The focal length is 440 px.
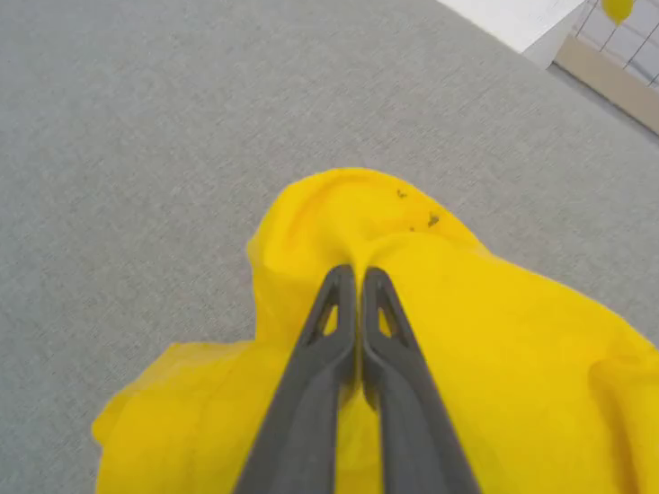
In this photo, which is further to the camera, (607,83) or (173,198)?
(607,83)

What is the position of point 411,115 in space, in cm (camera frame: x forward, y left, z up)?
(28.0, -5.2, 8.4)

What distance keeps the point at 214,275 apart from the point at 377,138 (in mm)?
127

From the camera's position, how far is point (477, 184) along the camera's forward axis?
259 millimetres

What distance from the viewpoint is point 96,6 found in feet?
1.05

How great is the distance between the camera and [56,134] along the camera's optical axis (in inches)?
10.66

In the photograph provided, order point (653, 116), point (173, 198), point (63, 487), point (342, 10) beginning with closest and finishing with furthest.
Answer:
point (63, 487)
point (173, 198)
point (342, 10)
point (653, 116)

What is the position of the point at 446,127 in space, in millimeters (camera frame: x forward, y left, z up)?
(277, -74, 76)

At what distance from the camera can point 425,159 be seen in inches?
10.43

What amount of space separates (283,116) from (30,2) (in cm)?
23.1

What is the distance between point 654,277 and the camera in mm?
241

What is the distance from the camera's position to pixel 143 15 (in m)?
0.31

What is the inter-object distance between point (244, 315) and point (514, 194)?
16.9 cm

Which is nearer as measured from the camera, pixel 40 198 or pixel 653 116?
pixel 40 198

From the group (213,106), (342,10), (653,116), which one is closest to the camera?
(213,106)

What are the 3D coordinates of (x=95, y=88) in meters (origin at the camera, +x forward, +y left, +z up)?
(0.285, 0.151, 0.103)

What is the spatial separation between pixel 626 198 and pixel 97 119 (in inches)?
13.02

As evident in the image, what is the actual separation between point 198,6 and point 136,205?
6.60 inches

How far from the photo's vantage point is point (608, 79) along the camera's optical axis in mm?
737

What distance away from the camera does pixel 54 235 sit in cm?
24.4

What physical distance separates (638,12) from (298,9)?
603 millimetres

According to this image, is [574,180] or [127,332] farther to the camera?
[574,180]

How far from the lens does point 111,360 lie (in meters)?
0.22
